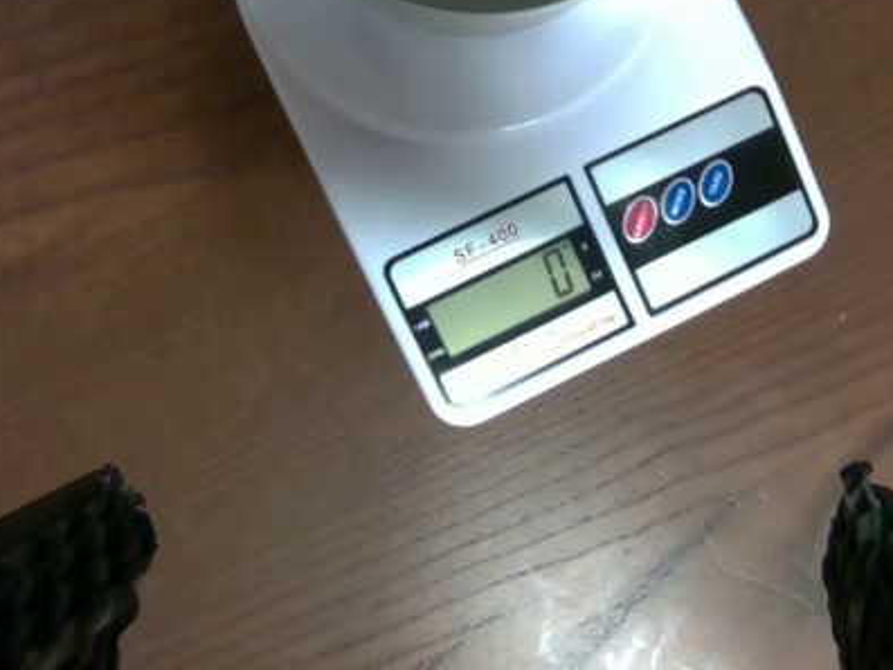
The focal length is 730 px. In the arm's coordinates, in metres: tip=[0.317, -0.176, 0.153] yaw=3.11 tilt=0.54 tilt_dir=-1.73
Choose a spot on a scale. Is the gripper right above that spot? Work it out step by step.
Scale: pixel (561, 163)
Going straight down, the gripper lands at: (456, 405)
Offset right in the picture ≈ 0.033 m
Offset up in the picture ≈ 0.079 m
Picture right, in the arm's axes = (cos(yaw), sin(yaw)) = (cos(3.11), sin(3.11)) = (-1.000, 0.032)
Picture up, in the arm's axes = (-sin(yaw), cos(yaw)) = (-0.032, -1.000)
Move = offset right × picture right + offset up × picture up = 0.033 × (-1.000, 0.032) + 0.079 × (-0.032, -1.000) = (-0.036, -0.078) m
New position = tip + move = (0.317, -0.176) + (-0.036, -0.078) = (0.281, -0.254) m
Length of the move = √((-0.036)² + (-0.078)²) = 0.086 m
Lined up (within 0.02 m)? 0.086 ≥ 0.02, so no
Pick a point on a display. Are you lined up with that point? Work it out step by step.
Display: pixel (540, 284)
Going straight down, the gripper lands at: (456, 405)
Offset right in the picture ≈ 0.027 m
Offset up in the picture ≈ 0.039 m
Picture right, in the arm's axes = (cos(yaw), sin(yaw)) = (cos(3.11), sin(3.11)) = (-1.000, 0.032)
Picture up, in the arm's axes = (-sin(yaw), cos(yaw)) = (-0.032, -1.000)
Move = offset right × picture right + offset up × picture up = 0.027 × (-1.000, 0.032) + 0.039 × (-0.032, -1.000) = (-0.028, -0.038) m
New position = tip + move = (0.317, -0.176) + (-0.028, -0.038) = (0.289, -0.214) m
Length of the move = √((-0.028)² + (-0.038)²) = 0.047 m
Lined up (within 0.02 m)? 0.047 ≥ 0.02, so no
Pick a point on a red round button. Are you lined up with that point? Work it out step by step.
Red round button: pixel (639, 216)
Going straight down, the gripper lands at: (456, 405)
Offset right in the picture ≈ 0.060 m
Offset up in the picture ≈ 0.062 m
Picture right, in the arm's axes = (cos(yaw), sin(yaw)) = (cos(3.11), sin(3.11)) = (-1.000, 0.032)
Picture up, in the arm's axes = (-sin(yaw), cos(yaw)) = (-0.032, -1.000)
Move = offset right × picture right + offset up × picture up = 0.060 × (-1.000, 0.032) + 0.062 × (-0.032, -1.000) = (-0.062, -0.060) m
New position = tip + move = (0.317, -0.176) + (-0.062, -0.060) = (0.255, -0.236) m
Length of the move = √((-0.062)² + (-0.060)²) = 0.086 m
Lined up (within 0.02 m)? 0.086 ≥ 0.02, so no
